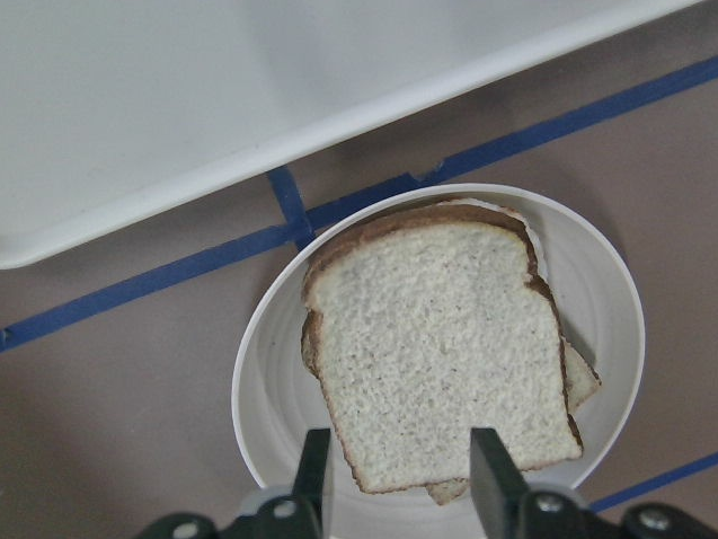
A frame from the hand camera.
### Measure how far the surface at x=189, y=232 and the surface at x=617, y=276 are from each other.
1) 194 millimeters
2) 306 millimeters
1)

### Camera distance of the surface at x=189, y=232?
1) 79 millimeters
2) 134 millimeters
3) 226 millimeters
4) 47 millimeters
3)

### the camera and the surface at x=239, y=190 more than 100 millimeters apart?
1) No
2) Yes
2)

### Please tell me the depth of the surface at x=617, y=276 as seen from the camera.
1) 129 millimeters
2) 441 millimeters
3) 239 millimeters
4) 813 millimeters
3)

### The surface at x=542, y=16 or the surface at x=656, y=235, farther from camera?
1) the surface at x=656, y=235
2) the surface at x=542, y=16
1)

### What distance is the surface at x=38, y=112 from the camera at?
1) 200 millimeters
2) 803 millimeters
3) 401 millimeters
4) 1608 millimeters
1)

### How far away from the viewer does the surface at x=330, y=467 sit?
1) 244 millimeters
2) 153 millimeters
2)

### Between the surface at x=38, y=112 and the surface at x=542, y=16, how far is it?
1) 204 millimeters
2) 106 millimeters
1)

